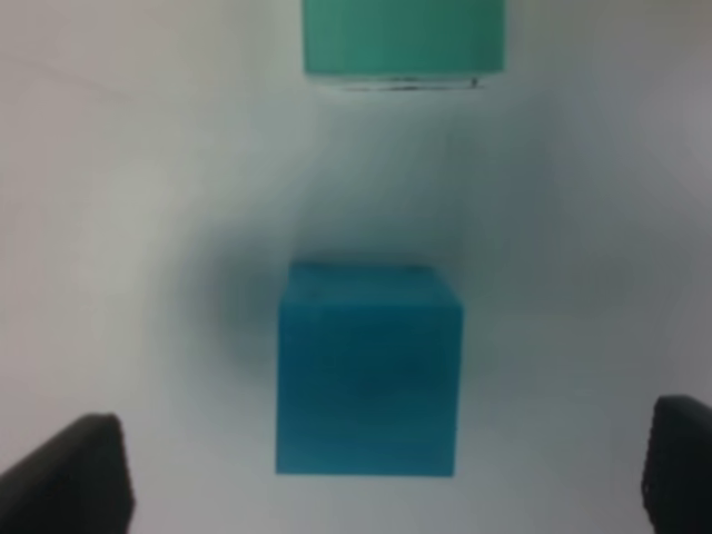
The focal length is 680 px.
- Would a 7 cm slot accommodate the blue cube seen at 367,368 widthwise? Return a boolean.
- true
- What is the distance between the camera and the teal-green cube seen at 403,37? Tell me briefly.
- The distance from the camera to the teal-green cube seen at 403,37 is 13.1 cm.
